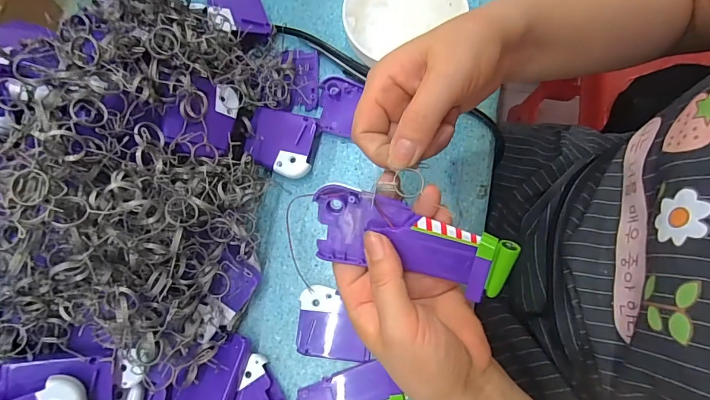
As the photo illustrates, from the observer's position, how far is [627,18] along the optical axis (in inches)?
11.38

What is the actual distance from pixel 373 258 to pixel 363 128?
7.9 cm

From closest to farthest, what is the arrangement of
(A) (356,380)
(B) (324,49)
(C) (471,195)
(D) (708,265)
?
(D) (708,265) → (A) (356,380) → (C) (471,195) → (B) (324,49)

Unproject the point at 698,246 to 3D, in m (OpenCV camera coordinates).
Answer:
(0.196, 0.026, 0.225)

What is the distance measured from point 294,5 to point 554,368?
41.5 centimetres

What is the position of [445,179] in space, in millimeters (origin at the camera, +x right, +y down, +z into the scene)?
(76, -17, 339)

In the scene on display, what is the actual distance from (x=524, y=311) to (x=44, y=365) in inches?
15.07

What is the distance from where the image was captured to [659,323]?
0.235 meters

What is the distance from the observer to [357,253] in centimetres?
26.1

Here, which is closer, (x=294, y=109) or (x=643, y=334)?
(x=643, y=334)

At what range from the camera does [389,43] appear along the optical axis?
0.359 m

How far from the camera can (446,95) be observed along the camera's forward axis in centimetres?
22.2

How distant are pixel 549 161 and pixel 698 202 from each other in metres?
0.232

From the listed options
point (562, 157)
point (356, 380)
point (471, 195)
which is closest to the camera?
point (356, 380)

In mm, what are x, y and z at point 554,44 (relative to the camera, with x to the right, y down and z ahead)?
(136, -106, 273)

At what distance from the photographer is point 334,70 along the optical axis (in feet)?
1.229

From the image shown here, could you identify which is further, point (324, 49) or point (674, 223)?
point (324, 49)

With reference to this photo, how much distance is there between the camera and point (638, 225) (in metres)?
0.291

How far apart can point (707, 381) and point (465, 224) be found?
0.565ft

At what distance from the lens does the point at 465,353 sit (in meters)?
0.230

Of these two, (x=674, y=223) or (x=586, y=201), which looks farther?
(x=586, y=201)

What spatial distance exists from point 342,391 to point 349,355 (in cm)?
2.6

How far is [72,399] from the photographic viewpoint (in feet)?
0.795
